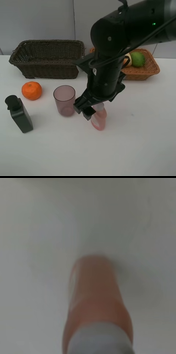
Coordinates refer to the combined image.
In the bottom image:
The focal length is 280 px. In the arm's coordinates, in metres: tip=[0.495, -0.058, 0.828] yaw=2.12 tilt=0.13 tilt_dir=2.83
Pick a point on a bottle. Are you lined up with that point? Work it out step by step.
Bottle: pixel (96, 303)
Where the gripper would land: (92, 347)
Offset right in the image ~ 0.003 m
Offset up in the image ~ 0.017 m
Image right, in the arm's axes = (cos(yaw), sin(yaw)) = (cos(2.12), sin(2.12)) = (-0.522, 0.853)
Image up, in the arm's axes = (-sin(yaw), cos(yaw)) = (-0.853, -0.522)
Move = offset right * image right + offset up * image up = 0.003 * (-0.522, 0.853) + 0.017 * (-0.853, -0.522) = (-0.016, -0.006) m
Target = tip + move = (0.495, -0.058) + (-0.016, -0.006) = (0.479, -0.064) m
Distance to move = sqrt((-0.016)**2 + (-0.006)**2) = 0.017 m
Lined up (within 0.02 m)? 0.017 < 0.02, so yes
